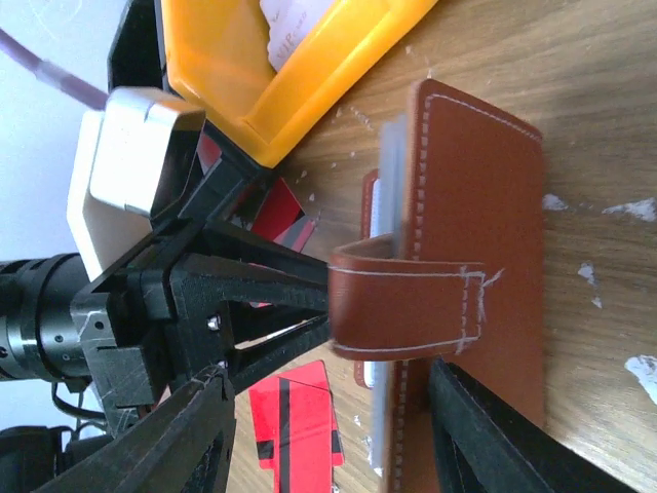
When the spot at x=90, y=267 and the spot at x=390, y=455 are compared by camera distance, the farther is the spot at x=90, y=267.
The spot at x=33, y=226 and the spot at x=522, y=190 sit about 69.9 centimeters from each other.
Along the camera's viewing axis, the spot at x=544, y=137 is 14.1 centimeters out.
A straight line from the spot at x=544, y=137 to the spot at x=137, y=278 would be 15.6 centimeters long.
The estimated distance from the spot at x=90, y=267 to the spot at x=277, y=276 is 7.4 centimeters.
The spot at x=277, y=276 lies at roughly 16.9 centimeters from the camera.
